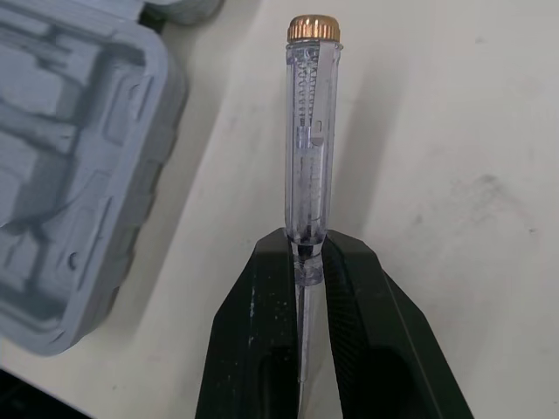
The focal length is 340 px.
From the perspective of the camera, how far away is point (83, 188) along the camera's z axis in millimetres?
131

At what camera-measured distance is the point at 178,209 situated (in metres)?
0.129

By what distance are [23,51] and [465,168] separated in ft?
0.538

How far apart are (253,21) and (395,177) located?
0.251 feet

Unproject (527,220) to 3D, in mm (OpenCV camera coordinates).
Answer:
(78, 3, 106)

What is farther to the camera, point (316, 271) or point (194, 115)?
point (194, 115)

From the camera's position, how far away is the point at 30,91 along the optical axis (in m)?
0.125

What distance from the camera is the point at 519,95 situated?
0.106 metres

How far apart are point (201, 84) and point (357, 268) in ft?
0.308

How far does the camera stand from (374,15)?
115 millimetres

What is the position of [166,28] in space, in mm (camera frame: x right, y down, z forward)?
(-45, -72, 133)

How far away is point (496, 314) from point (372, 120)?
2.96 inches

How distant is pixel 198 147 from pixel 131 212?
0.034 m

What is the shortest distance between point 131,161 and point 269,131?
0.158ft

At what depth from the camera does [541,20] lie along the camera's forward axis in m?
0.105

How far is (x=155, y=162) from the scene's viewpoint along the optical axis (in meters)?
0.123

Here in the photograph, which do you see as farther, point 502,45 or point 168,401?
point 168,401

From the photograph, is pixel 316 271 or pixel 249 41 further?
pixel 249 41

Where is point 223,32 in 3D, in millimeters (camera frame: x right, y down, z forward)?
(-21, -67, 126)

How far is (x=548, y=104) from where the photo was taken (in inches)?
4.12

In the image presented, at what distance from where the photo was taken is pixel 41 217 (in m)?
0.131
